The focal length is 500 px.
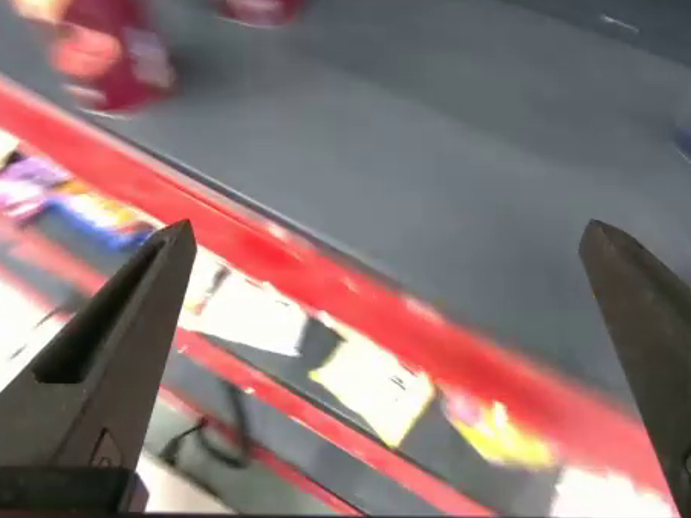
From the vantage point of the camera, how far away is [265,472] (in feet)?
3.437

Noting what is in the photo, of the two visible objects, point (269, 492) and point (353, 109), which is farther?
point (269, 492)

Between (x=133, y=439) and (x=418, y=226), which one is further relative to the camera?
(x=418, y=226)

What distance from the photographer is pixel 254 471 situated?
104.9 centimetres

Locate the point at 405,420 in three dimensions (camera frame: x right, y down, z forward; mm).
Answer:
(77, 206, 639)

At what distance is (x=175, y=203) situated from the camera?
310 mm

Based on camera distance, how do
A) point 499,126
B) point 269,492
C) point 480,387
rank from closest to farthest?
point 480,387 < point 499,126 < point 269,492

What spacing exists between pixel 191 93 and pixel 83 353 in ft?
0.958

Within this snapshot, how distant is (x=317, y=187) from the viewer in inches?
11.91

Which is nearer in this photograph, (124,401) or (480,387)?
(124,401)

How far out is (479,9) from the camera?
1.340ft

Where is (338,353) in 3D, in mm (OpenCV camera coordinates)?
(-9, 124, 657)

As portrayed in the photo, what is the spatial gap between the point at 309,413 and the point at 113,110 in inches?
18.49

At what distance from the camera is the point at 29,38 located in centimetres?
36.5

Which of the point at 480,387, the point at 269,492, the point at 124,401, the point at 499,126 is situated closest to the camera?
the point at 124,401

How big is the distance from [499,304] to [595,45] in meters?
0.259

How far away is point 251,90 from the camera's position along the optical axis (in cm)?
34.4

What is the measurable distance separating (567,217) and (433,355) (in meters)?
0.116

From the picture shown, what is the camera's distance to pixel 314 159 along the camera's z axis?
1.029 feet

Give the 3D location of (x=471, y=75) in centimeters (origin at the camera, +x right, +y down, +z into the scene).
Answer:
(9.2, -13.4, 36.5)

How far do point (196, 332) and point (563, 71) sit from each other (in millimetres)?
545

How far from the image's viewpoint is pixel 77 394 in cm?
7.6

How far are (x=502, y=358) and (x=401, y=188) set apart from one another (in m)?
0.115
